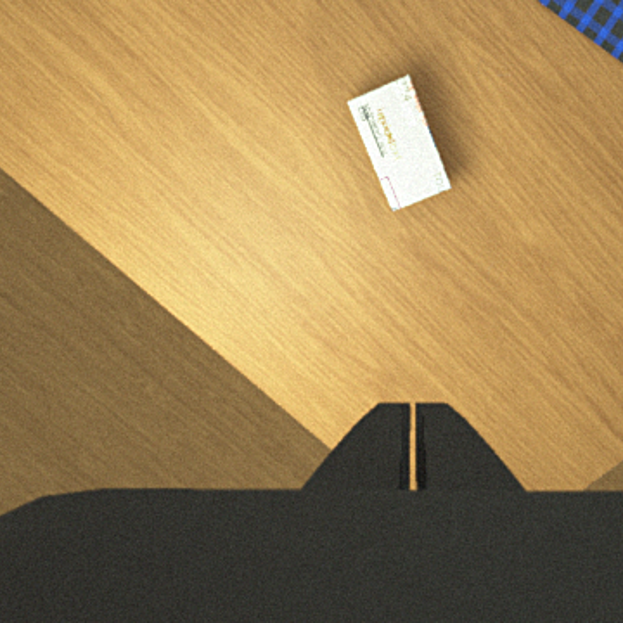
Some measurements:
> Give the up/down error between the gripper's forward axis and the box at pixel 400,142, measured in the wrist camera view. (in centimeters)
up: 1.9
> Robot self-check: advance 40 centimeters in gripper direction; still short of the box? True or false?
false
> How far forward is pixel 244,262, measured from the fingertips along where the gripper points, in centimeters? Just the number.
31.1
